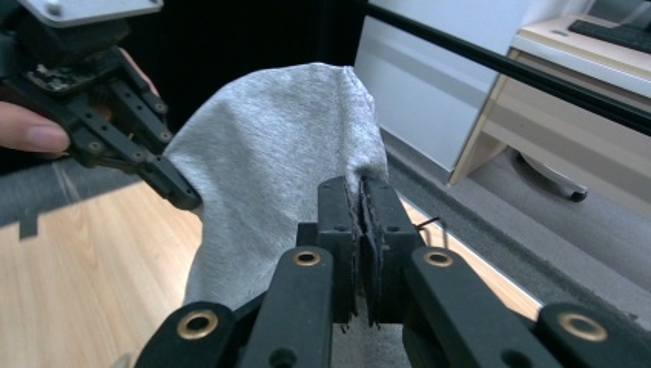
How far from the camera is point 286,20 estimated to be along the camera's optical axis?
143.2 centimetres

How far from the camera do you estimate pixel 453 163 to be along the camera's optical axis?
1563mm

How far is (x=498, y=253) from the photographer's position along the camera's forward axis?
4.349 feet

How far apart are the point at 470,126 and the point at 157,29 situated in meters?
1.289

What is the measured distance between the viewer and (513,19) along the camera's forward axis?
3.768 feet

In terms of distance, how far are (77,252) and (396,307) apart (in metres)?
0.525

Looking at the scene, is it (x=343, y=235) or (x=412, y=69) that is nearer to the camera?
(x=343, y=235)

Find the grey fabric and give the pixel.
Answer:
(283,170)

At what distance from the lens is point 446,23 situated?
132.1 centimetres

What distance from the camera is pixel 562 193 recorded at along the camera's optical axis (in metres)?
1.669

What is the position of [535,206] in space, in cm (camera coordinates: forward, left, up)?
(157.1, -99.6, -10.7)

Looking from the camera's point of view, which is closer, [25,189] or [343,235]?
[343,235]

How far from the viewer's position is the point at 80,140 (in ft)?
0.607

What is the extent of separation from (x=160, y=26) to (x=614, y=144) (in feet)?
5.297

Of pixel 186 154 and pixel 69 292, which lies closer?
pixel 186 154

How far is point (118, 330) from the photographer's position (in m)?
0.388

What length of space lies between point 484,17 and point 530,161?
34.10 inches

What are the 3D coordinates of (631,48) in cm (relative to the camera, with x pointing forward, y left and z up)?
(111.8, -103.2, 45.7)
